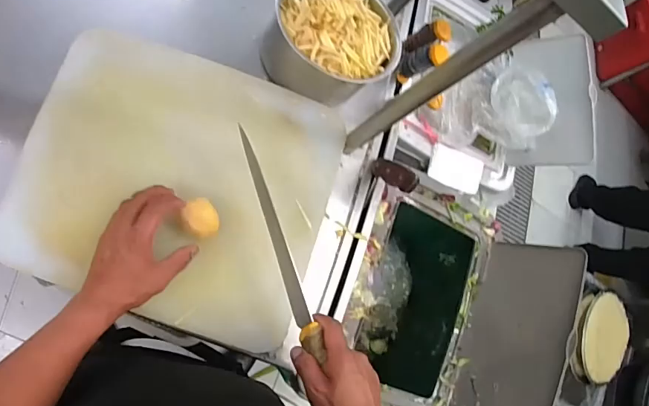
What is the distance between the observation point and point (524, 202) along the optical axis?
2.04 metres

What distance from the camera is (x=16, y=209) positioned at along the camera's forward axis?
467 mm

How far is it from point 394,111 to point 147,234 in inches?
12.64

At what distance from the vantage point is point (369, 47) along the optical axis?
0.60m

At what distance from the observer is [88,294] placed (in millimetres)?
427

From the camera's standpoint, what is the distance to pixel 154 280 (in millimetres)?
460

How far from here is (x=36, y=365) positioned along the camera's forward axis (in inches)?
13.12

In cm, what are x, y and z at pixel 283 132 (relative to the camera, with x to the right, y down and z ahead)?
(-5.2, -9.3, 60.1)

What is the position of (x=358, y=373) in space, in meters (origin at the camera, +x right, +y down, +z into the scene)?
(0.040, 0.172, 0.451)

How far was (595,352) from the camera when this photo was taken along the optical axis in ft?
5.15

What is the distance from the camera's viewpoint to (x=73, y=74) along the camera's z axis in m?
0.51

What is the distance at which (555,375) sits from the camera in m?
0.71

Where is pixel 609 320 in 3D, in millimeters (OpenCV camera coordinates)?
(1217, 403, 1596)
